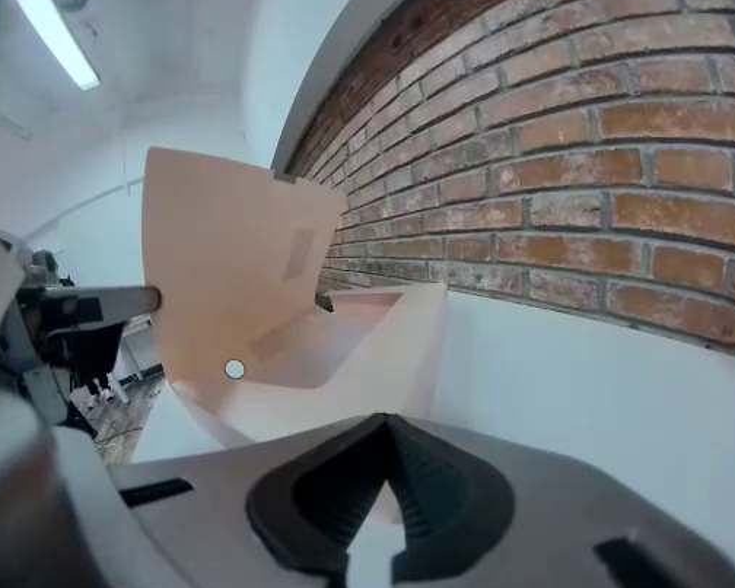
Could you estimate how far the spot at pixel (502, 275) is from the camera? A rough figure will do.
35 cm

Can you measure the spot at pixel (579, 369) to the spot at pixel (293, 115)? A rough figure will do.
109 cm

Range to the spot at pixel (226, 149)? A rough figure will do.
205 cm

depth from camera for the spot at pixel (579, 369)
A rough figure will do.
17 cm

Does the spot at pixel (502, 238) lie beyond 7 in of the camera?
Yes

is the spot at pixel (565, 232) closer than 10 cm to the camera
No

